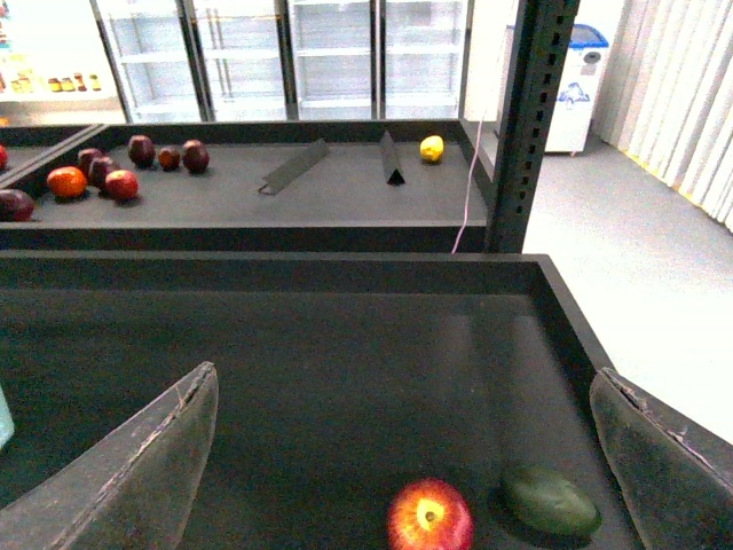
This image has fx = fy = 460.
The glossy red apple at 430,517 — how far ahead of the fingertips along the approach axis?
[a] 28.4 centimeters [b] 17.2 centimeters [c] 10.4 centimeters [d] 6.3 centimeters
[b] 17.2 centimeters
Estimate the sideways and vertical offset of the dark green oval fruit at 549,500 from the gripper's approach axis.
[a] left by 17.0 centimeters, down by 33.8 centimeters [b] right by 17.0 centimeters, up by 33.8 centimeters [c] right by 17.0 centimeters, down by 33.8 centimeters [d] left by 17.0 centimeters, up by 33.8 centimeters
[c] right by 17.0 centimeters, down by 33.8 centimeters
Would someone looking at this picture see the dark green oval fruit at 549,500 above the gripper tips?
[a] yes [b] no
[b] no
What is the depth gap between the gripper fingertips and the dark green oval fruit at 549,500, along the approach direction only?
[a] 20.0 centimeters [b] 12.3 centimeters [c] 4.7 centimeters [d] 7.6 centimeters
[a] 20.0 centimeters
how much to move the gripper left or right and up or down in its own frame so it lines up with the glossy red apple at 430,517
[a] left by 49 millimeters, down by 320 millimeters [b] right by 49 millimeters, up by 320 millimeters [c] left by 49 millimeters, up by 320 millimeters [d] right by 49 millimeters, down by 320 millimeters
[d] right by 49 millimeters, down by 320 millimeters
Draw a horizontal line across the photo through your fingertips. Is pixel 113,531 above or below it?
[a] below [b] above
[a] below
